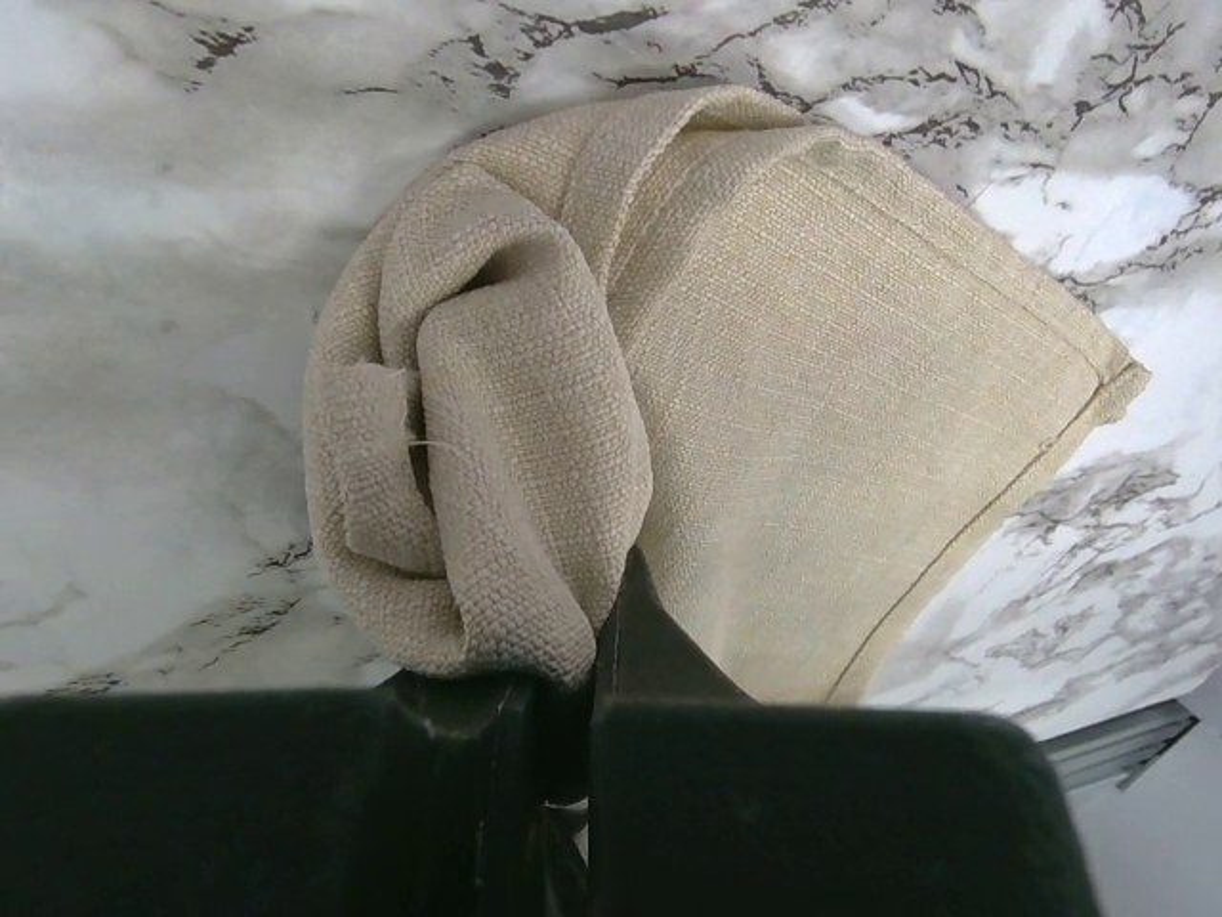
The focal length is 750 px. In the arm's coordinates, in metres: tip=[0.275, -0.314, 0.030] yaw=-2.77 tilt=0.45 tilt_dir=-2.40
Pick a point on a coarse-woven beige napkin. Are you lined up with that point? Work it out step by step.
Coarse-woven beige napkin: at (690, 325)
Where the gripper would land: (554, 507)
Offset right in the picture: about 0.028 m
Offset up in the picture: about 0.039 m
Picture right, in the arm's axes = (cos(yaw), sin(yaw)) = (cos(-2.77), sin(-2.77)) = (-0.932, -0.363)
Picture up, in the arm's axes = (-sin(yaw), cos(yaw)) = (0.363, -0.932)
Move = offset right * picture right + offset up * picture up = 0.028 * (-0.932, -0.363) + 0.039 * (0.363, -0.932) = (-0.012, -0.047) m
Target = tip + move = (0.275, -0.314) + (-0.012, -0.047) = (0.263, -0.361) m
Distance to move = sqrt((-0.012)^2 + (-0.047)^2) = 0.049 m
Lined up (within 0.02 m)? 0.049 >= 0.02, so no
